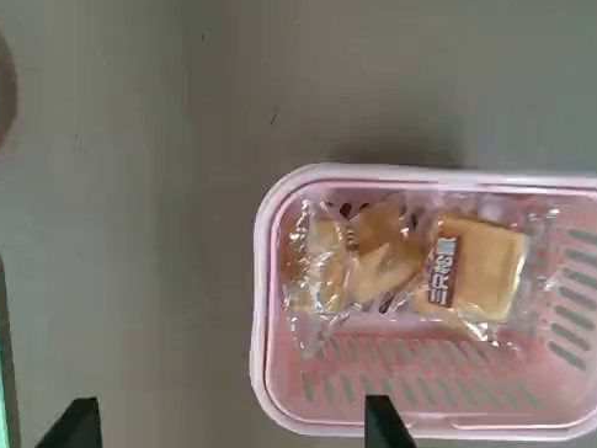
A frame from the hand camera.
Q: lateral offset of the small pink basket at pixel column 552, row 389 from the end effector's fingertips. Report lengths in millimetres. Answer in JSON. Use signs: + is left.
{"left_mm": -247}
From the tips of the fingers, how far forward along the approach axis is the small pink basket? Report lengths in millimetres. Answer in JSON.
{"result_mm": 226}
